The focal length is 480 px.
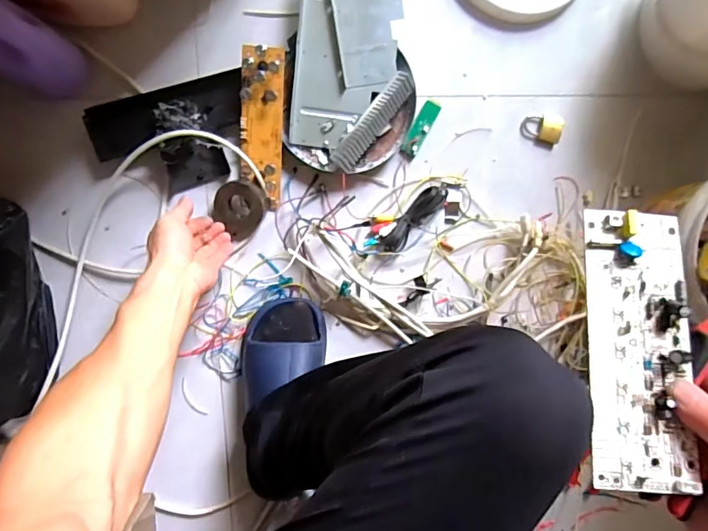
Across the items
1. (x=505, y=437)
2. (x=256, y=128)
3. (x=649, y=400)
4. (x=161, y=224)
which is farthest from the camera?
(x=256, y=128)

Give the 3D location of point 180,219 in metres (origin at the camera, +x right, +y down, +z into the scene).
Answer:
(-0.196, -0.052, 0.552)

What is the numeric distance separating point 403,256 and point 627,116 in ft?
1.29

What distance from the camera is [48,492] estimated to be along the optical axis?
0.963ft

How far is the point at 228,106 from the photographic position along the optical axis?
26.78 inches

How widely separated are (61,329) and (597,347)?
0.65m

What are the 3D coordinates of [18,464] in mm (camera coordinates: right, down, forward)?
(-208, 124, 301)

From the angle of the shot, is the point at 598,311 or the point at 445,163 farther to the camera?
the point at 445,163

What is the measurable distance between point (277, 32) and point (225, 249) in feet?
1.00

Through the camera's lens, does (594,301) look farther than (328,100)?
No

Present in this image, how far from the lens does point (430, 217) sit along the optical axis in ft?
2.30

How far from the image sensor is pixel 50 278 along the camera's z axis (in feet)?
2.13

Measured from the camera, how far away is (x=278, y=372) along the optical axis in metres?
0.63

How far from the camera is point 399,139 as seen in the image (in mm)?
685

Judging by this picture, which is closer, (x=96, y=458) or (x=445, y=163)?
(x=96, y=458)

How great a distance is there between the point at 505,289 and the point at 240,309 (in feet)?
1.23

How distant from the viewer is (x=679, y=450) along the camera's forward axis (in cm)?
30.5

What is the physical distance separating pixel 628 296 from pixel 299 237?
1.406 feet

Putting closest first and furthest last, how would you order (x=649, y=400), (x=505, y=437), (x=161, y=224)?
(x=505, y=437), (x=649, y=400), (x=161, y=224)

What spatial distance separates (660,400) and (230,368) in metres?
0.54

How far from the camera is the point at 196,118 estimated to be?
615mm

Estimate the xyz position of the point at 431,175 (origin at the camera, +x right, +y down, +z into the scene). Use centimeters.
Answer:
(11.3, -13.1, 70.0)

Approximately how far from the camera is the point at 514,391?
0.29 metres
